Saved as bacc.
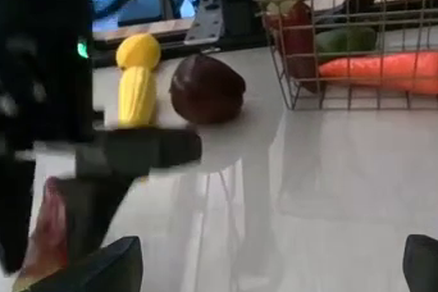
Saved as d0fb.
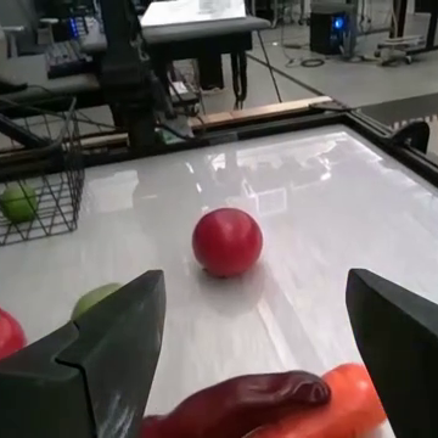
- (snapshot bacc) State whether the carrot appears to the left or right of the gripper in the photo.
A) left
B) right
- B
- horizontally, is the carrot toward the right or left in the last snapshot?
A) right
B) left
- A
